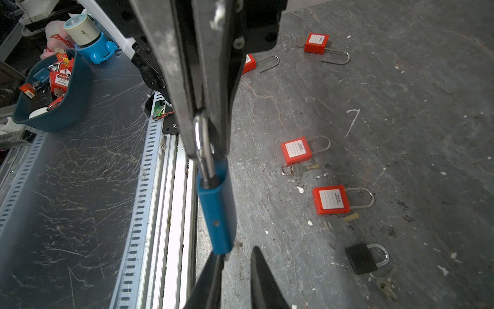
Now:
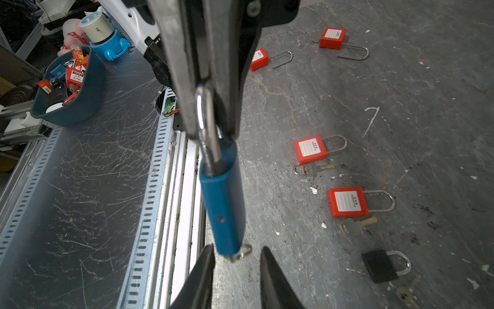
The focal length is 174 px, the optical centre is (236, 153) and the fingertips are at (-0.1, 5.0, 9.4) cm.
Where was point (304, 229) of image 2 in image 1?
[291, 227]
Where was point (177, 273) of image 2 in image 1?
[169, 276]
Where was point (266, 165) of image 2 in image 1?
[255, 167]
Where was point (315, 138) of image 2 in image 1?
[300, 139]
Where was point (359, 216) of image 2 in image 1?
[342, 212]
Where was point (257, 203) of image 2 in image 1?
[247, 203]
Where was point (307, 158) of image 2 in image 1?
[294, 159]
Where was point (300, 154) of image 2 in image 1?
[287, 155]
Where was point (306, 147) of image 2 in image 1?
[293, 149]
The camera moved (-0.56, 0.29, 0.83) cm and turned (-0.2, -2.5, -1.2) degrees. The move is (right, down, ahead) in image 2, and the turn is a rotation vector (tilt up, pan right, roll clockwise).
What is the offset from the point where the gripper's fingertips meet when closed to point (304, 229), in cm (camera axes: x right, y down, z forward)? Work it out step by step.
Same point in image 1: (291, 227)
Lens distortion: small
With the camera's turn undone = (291, 227) rotated by (0.2, 2.5, 1.2) degrees = (298, 229)
Shift in x = 298 - 304 = -6 px, too small to triangulate
Depth by eye: about 27.4 cm
Right of the camera: about 10.7 cm
Down from the camera: about 11.1 cm
From the fingertips = (right, down, depth) - fingertips = (10.7, 11.1, 27.4) - (-0.1, 5.0, 9.4) = (10.8, 6.1, 18.0) cm
Is that point where the fingertips would close? no
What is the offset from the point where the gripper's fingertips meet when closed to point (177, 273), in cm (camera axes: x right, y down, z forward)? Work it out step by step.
Same point in image 1: (169, 276)
Lens distortion: small
With the camera's turn undone = (169, 276) rotated by (0.2, 2.5, 1.2) degrees = (175, 272)
Shift in x = 175 - 177 = -2 px, too small to triangulate
Depth by eye: about 29.3 cm
Right of the camera: about -9.9 cm
Down from the camera: about 18.8 cm
From the fingertips = (right, down, depth) - fingertips = (-9.9, 18.8, 29.3) - (-0.1, 5.0, 9.4) = (-9.8, 13.8, 19.9) cm
Is that point where the fingertips would close? no
